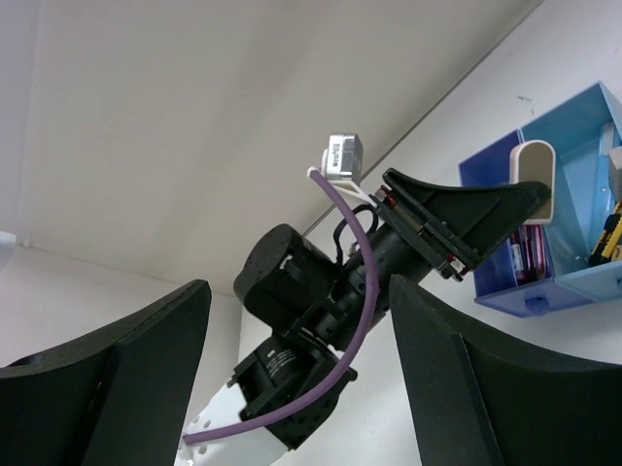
1. Side of the blue container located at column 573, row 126 with respect to the end effector: left or right?
right
2. Looking at this photo, what's the depth of the blue container in cm?
36.8
